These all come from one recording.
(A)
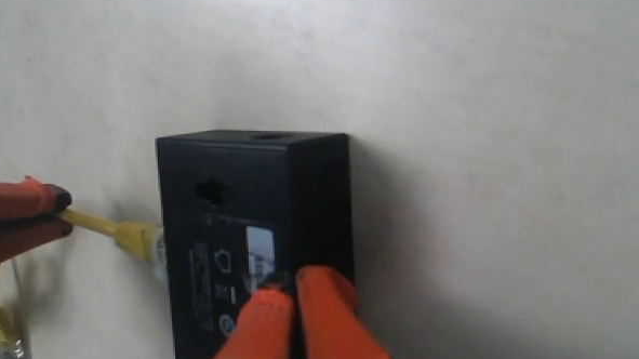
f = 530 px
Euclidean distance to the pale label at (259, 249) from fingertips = 1.9 centimeters
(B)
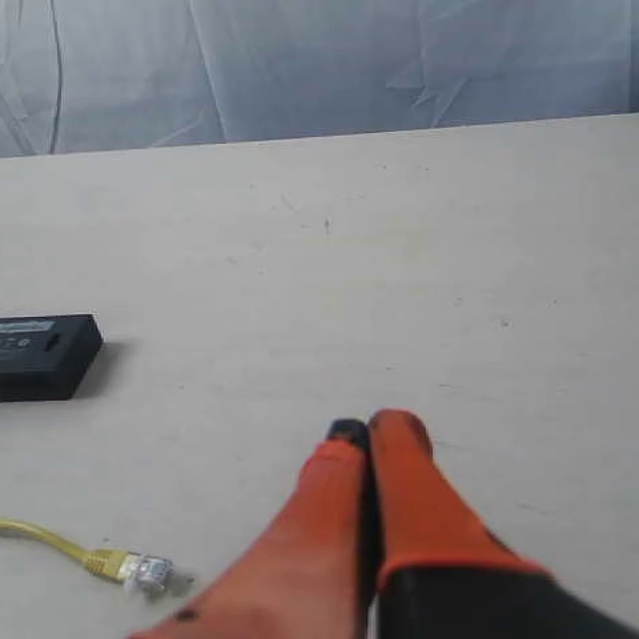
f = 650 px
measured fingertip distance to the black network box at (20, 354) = 33.7 centimeters
